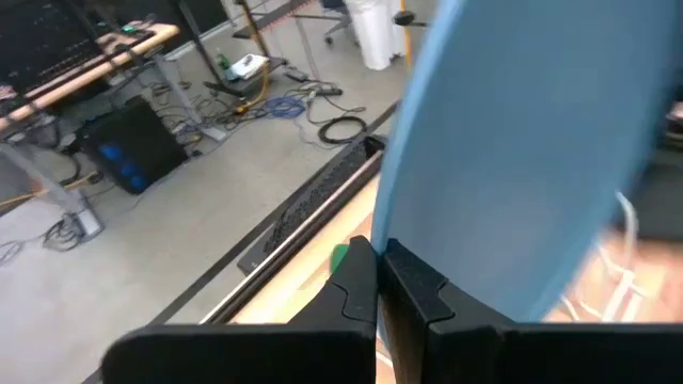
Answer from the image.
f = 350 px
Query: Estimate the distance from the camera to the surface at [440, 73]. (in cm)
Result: 8 centimeters, roughly.
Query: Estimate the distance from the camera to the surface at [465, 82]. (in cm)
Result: 9 centimeters, roughly.
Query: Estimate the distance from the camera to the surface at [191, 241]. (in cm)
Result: 204 centimeters, roughly.
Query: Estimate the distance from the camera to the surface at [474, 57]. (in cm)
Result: 9 centimeters, roughly.
